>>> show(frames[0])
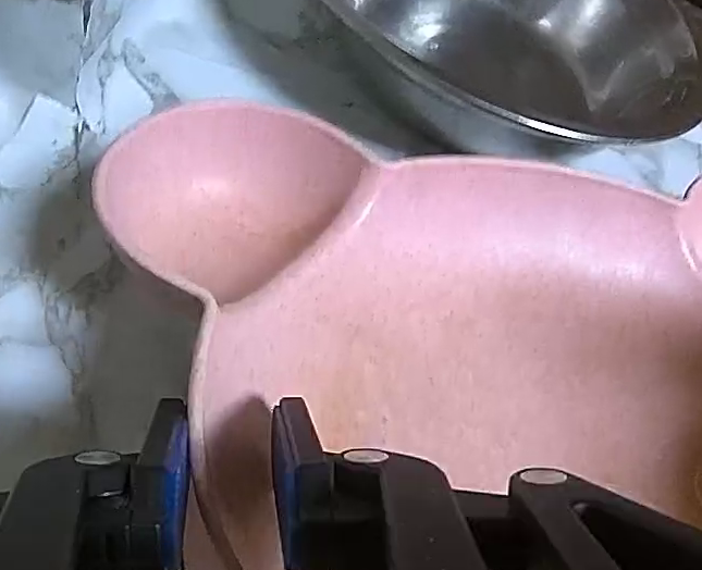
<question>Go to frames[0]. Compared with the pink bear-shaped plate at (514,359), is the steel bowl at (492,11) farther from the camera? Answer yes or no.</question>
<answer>yes</answer>
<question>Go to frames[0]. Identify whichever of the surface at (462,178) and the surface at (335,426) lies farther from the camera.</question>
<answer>the surface at (462,178)</answer>
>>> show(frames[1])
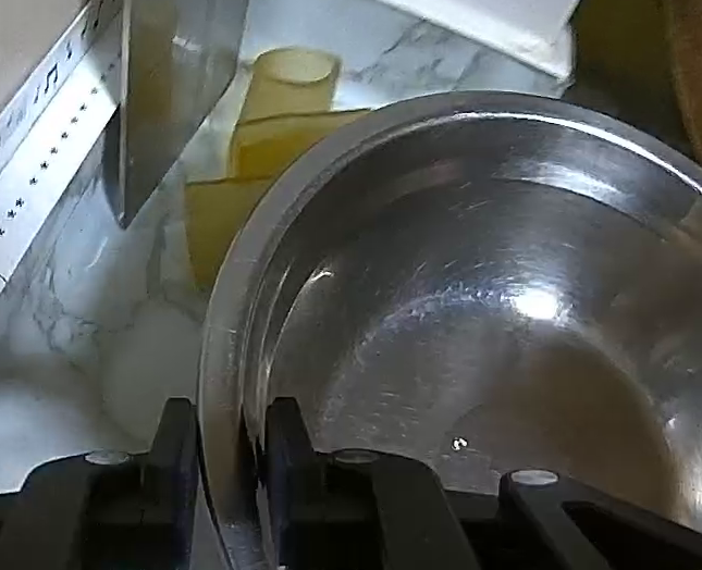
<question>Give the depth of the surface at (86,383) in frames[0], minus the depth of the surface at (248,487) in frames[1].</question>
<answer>75 mm</answer>
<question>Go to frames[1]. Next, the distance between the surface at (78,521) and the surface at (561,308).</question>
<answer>approx. 166 mm</answer>
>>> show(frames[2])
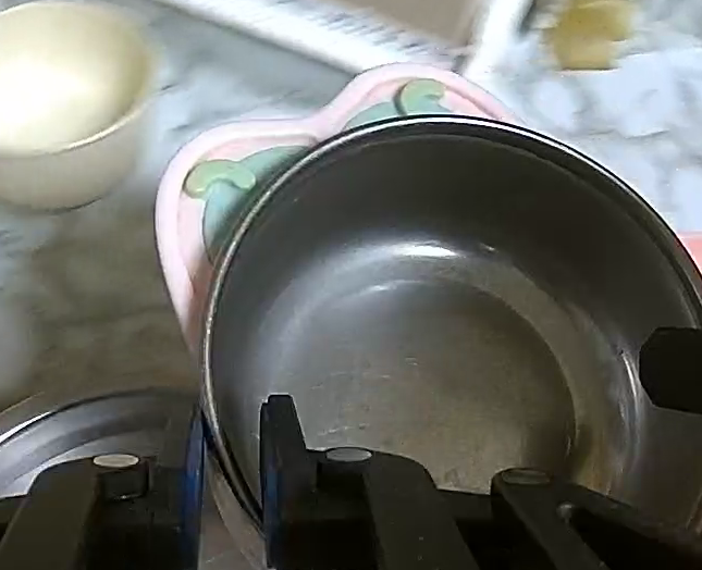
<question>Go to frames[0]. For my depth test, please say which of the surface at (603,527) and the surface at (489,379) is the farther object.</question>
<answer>the surface at (489,379)</answer>
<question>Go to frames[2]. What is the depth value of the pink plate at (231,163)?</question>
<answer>approx. 179 mm</answer>
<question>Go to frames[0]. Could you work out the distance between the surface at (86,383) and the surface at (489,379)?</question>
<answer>approx. 110 mm</answer>
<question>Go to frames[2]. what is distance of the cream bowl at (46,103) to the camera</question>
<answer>approx. 415 mm</answer>
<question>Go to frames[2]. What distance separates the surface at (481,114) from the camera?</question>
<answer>approx. 206 mm</answer>
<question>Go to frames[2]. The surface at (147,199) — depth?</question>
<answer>approx. 392 mm</answer>
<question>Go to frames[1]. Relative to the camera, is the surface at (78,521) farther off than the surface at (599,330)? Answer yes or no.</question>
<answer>no</answer>
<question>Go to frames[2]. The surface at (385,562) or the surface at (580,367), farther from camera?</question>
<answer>the surface at (580,367)</answer>
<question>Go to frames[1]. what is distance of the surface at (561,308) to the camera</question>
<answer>approx. 223 mm</answer>
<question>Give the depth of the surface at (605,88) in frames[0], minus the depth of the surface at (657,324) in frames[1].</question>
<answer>126 mm</answer>
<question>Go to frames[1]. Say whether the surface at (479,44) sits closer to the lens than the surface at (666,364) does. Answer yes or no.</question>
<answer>no</answer>
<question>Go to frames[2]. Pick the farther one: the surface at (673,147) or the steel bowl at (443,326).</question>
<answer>the surface at (673,147)</answer>
